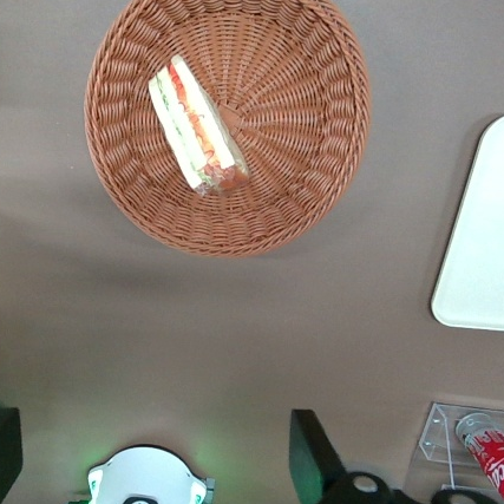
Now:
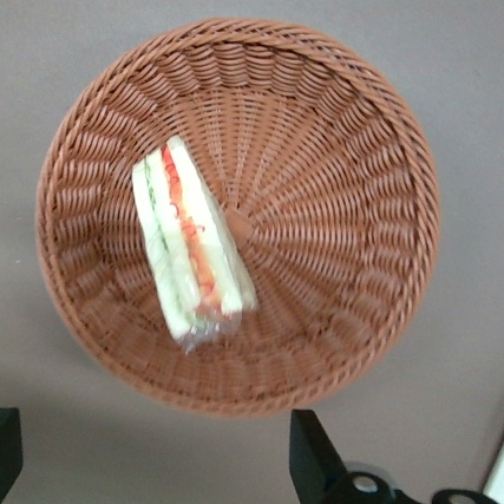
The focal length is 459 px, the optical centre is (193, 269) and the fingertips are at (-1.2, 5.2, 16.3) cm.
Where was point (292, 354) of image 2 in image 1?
[278, 208]
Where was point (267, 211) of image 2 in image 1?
[249, 103]
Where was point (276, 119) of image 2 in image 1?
[248, 32]
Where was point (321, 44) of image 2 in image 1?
out of view
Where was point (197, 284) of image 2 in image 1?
[203, 153]
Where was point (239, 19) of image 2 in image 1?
out of view
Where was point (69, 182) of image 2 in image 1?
[105, 99]
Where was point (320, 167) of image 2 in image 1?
[284, 65]
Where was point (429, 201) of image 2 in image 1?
[361, 79]
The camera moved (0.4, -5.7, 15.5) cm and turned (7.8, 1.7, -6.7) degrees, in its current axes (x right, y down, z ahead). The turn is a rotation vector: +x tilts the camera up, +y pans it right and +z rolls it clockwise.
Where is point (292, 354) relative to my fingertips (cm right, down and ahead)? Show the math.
Same point in image 1: (278, 208)
Lens distortion: small
Corrected for the turn = (278, 208) rotated by (-7.8, -1.7, 6.7) degrees = (266, 280)
Parallax in y = 280 - 354 = -74 px
Pixels from centre = 280 - 269 = 11 px
Depth = (focal length · move down - pixels from centre · move ahead) / parallax = (459 · (-5.7) - 11 · 15.5) / (-74) = (-2616.3 - 170.5) / (-74) = -2786.8 / (-74) = 37.7 cm
Right of the camera = (x - centre x) · depth / focal length = (292 - 193) · 37.7 / 459 = 8.1 cm
Down from the camera = (y - centre y) · depth / focal length = (354 - 269) · 37.7 / 459 = 7.0 cm
From the fingertips = (right, down, depth) - fingertips = (8.1, 7.0, 37.7) - (-1.2, 5.2, 16.3) = (9.3, 1.8, 21.4) cm
Between the fingers? no
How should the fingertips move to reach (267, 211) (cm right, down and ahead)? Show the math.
Same point in image 1: (249, 103)
Lens distortion: small
Corrected for the turn = (249, 103) rotated by (-7.8, -1.7, 6.7) degrees = (248, 178)
Parallax in y = 178 - 211 = -33 px
Pixels from centre = 178 - 269 = -91 px
Depth = (focal length · move down - pixels from centre · move ahead) / parallax = (459 · (-5.7) - (-91) · 15.5) / (-33) = (-2616.3 - (-1410.5)) / (-33) = -1205.8 / (-33) = 36.5 cm
Right of the camera = (x - centre x) · depth / focal length = (267 - 193) · 36.5 / 459 = 5.9 cm
Down from the camera = (y - centre y) · depth / focal length = (211 - 269) · 36.5 / 459 = -4.6 cm
From the fingertips = (right, down, depth) - fingertips = (5.9, -4.6, 36.5) - (-1.2, 5.2, 16.3) = (7.1, -9.8, 20.2) cm
Between the fingers? no
